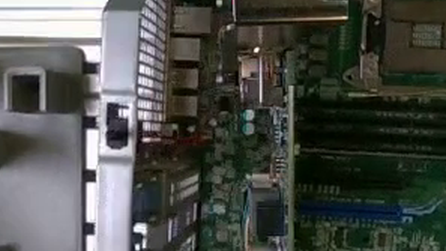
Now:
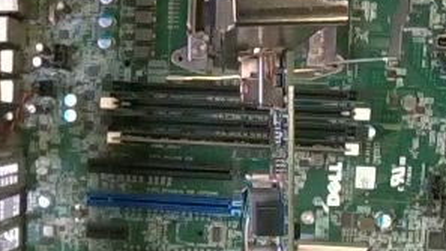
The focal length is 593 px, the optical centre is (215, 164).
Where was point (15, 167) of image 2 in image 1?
[197, 176]
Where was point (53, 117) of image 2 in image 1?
[228, 131]
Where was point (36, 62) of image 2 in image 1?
[218, 79]
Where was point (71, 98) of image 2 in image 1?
[249, 113]
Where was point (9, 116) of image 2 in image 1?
[191, 129]
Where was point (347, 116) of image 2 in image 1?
out of view
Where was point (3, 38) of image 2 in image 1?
[196, 57]
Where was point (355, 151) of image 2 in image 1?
out of view
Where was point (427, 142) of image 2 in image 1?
out of view
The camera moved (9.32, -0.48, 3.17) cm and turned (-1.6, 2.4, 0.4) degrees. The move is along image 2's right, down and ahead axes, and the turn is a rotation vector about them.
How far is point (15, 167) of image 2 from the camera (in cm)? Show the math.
Match in image 1: (197, 176)
Lens distortion: small
Corrected for the turn = (197, 176) rotated by (1.6, -2.4, -0.4) degrees = (172, 160)
Parallax in x = 172 - 15 = 157 px
Pixels from centre = 172 - 215 = -43 px
Depth = (focal length × move right - pixels from centre × move ahead) / parallax = (593 × 9.32 - (-43) × 3.17) / 157 = (5526.76 - (-136.31)) / 157 = 5663.07 / 157 = 36.1 cm
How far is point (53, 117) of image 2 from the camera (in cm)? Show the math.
Match in image 1: (228, 131)
Lens distortion: small
Corrected for the turn = (228, 131) rotated by (1.6, -2.4, -0.4) degrees = (203, 114)
Parallax in x = 203 - 53 = 150 px
Pixels from centre = 203 - 215 = -12 px
Depth = (focal length × move right - pixels from centre × move ahead) / parallax = (593 × 9.32 - (-12) × 3.17) / 150 = (5526.76 - (-38.04)) / 150 = 5564.8 / 150 = 37.1 cm
